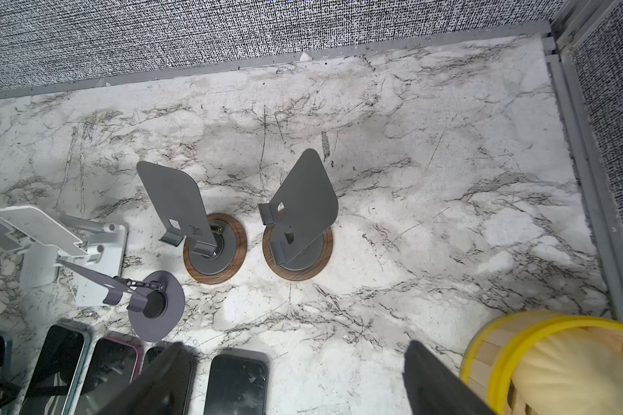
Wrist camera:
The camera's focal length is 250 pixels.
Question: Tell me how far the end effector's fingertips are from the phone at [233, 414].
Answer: 10 inches

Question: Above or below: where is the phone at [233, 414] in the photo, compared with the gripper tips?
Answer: below

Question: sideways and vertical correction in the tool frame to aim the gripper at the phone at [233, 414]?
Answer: 3 inches left, 9 inches down

